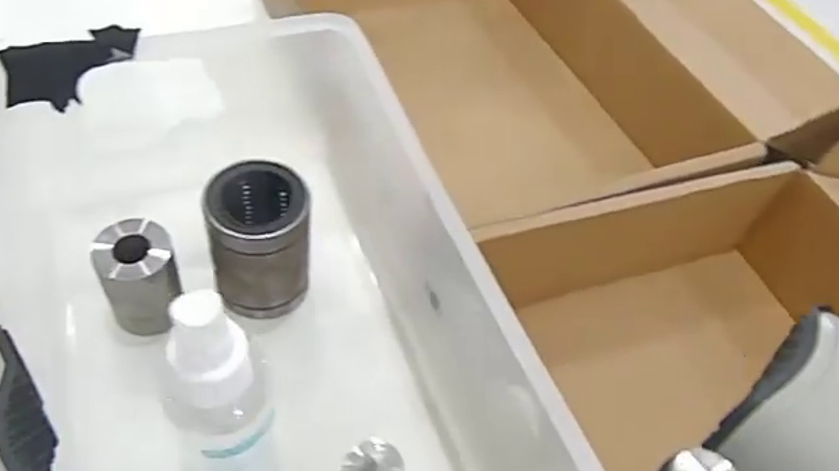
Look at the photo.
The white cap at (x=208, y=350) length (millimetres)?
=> 40
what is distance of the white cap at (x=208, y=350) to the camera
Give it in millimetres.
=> 216
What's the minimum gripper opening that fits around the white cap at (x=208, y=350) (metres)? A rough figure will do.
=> 0.03
